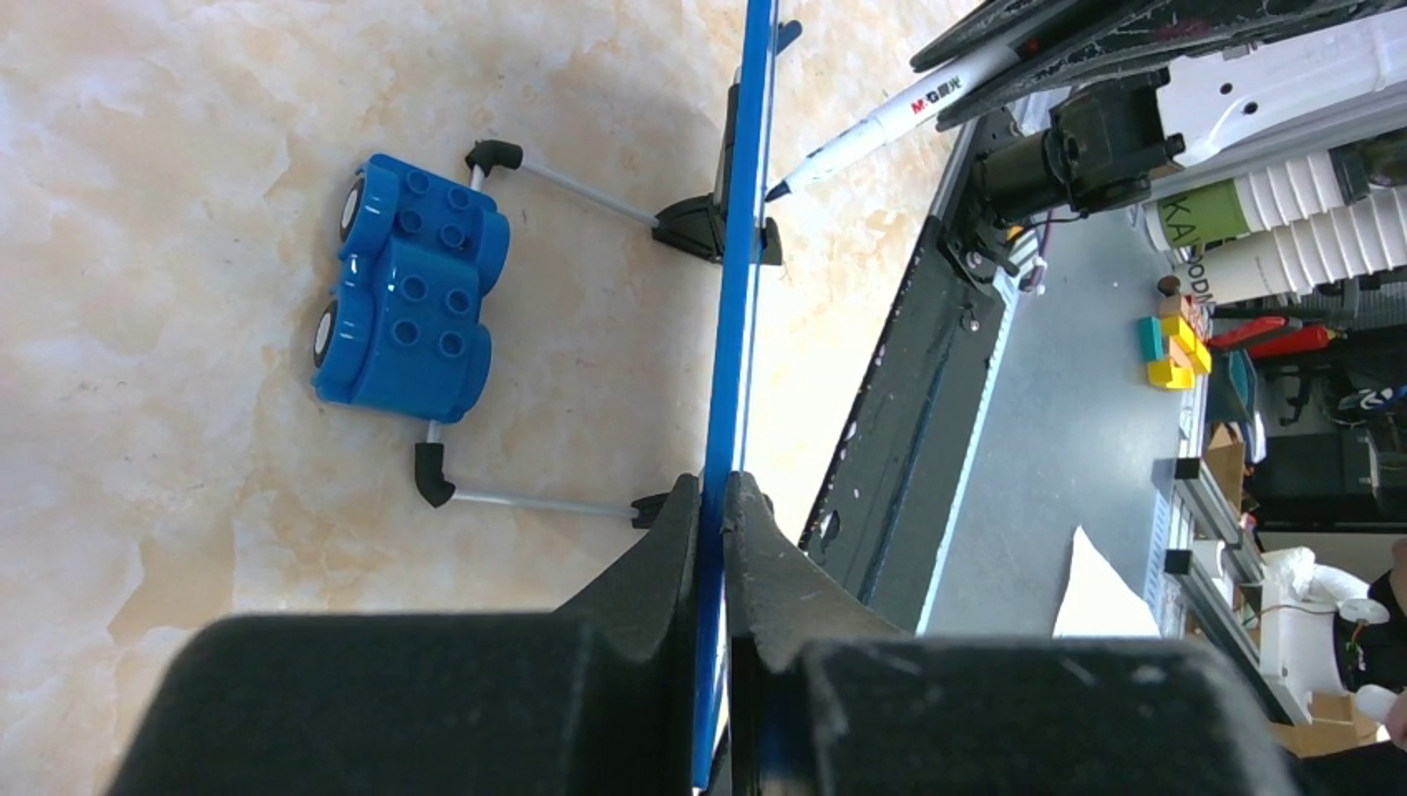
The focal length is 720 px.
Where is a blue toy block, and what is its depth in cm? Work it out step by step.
Pixel: (402, 349)
Opposite edges: (341, 274), (481, 302)
Apparent span = √((481 - 341)² + (302 - 274)²) = 143 px
Real span ≈ 4.8 cm
Depth = focal length · real span / apparent span = 720 · 4.8 / 143 = 24.2 cm
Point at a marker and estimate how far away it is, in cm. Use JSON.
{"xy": [974, 67], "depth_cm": 18.7}
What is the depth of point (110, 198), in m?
0.23
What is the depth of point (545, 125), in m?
0.34
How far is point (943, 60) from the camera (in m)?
0.19
